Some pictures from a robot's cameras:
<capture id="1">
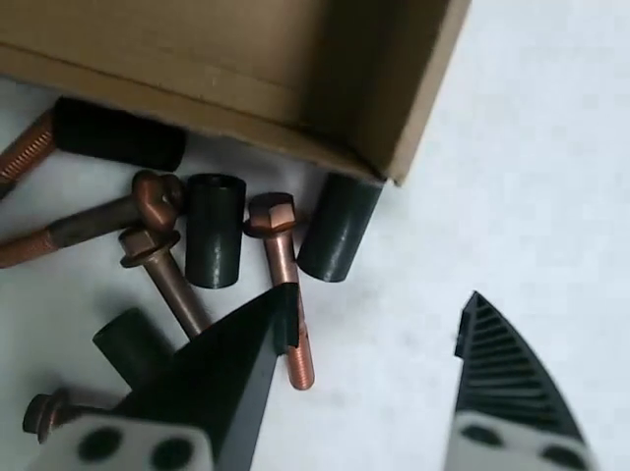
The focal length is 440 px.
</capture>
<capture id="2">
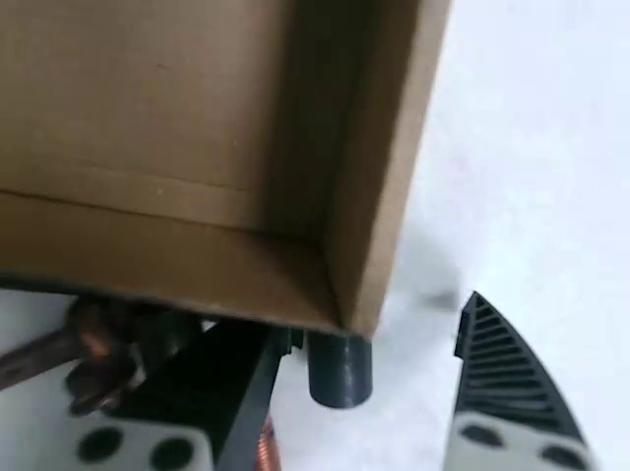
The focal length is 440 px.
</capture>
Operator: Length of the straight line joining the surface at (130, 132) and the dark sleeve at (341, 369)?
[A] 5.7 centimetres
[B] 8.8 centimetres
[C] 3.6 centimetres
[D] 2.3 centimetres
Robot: B
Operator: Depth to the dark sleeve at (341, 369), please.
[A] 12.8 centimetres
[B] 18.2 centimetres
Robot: A
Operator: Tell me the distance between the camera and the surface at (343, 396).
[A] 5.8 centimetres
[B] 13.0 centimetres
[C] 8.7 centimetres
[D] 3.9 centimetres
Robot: B
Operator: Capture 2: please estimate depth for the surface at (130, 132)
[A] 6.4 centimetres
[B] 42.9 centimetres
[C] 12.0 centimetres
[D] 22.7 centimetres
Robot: C
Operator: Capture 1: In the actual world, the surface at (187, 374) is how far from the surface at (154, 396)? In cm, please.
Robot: 0.8 centimetres.
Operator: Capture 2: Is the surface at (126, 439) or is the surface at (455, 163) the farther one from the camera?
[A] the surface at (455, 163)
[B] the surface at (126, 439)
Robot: A
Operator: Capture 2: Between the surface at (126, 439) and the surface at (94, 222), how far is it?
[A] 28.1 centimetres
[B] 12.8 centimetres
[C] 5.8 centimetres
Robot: C
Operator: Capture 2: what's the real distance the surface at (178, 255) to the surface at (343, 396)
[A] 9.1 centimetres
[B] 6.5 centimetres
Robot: B
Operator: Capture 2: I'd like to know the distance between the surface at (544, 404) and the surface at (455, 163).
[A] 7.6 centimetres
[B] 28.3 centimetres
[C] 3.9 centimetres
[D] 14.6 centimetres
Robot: A
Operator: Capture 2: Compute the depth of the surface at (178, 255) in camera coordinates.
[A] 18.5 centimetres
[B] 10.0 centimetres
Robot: B
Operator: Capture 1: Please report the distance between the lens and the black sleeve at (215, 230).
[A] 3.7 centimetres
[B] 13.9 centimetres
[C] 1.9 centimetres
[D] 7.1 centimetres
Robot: B
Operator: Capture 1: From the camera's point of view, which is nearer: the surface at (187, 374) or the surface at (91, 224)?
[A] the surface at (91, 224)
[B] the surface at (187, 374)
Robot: B
